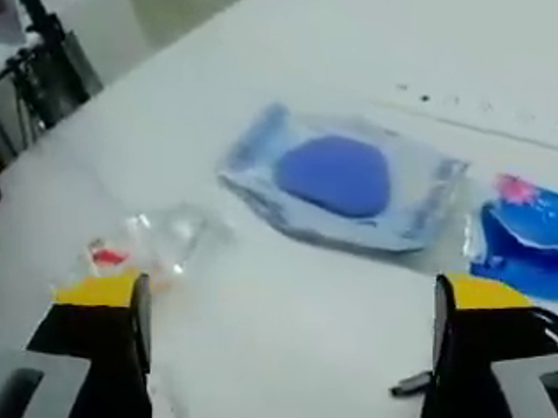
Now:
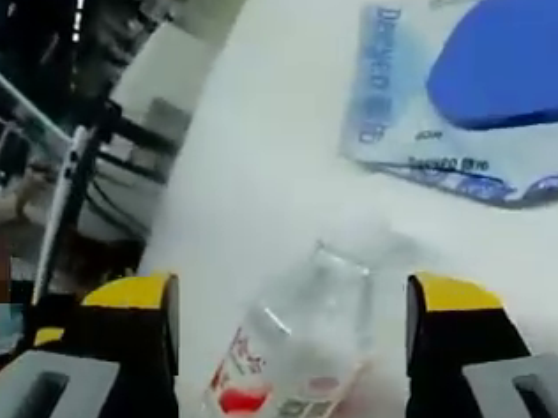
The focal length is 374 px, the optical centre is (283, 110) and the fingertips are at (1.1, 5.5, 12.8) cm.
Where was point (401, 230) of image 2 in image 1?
[227, 221]
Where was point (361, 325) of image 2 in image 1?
[186, 257]
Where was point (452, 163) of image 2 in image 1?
[267, 201]
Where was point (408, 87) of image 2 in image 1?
[269, 154]
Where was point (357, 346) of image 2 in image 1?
[180, 264]
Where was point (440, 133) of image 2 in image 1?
[269, 185]
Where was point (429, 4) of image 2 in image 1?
[305, 121]
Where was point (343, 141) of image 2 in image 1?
[220, 162]
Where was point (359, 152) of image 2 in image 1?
[225, 172]
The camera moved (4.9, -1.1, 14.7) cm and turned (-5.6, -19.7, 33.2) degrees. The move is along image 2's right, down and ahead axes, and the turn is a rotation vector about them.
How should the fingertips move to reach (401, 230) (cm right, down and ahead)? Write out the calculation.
In image 1: (227, 221)
Lens distortion: large, but it has little effect on this depth
Without the rotation = (227, 221) rotated by (5.6, 19.7, -33.2) degrees = (411, 163)
Disparity in y = 163 - 230 = -67 px
Pixels from centre = 163 - 110 = 53 px
Depth = (focal length * move down - pixels from centre * move ahead) / disparity = (374 * (-1.1) - 53 * 14.7) / (-67) = (-411.4 - 779.1) / (-67) = -1190.5 / (-67) = 17.8 cm
Right of the camera ≈ 6.0 cm
Down from the camera ≈ 6.1 cm
From the fingertips = (right, down, depth) - fingertips = (6.0, 6.1, 17.8) - (1.1, 5.5, 12.8) = (4.9, 0.6, 5.0) cm
Would the fingertips close on that exact spot? no
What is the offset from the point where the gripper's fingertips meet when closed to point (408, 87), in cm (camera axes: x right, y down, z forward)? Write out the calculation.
In image 1: (269, 154)
Lens distortion: small
Without the rotation = (269, 154) rotated by (5.6, 19.7, -33.2) degrees = (411, 83)
Disparity in y = 83 - 87 = -4 px, too small to triangulate
Estimated depth ≈ 20.0 cm
Right of the camera ≈ 7.0 cm
Down from the camera ≈ -1.3 cm
From the fingertips = (right, down, depth) - fingertips = (7.0, -1.3, 20.0) - (1.1, 5.5, 12.8) = (5.9, -6.8, 7.2) cm
Would the fingertips close on that exact spot? no
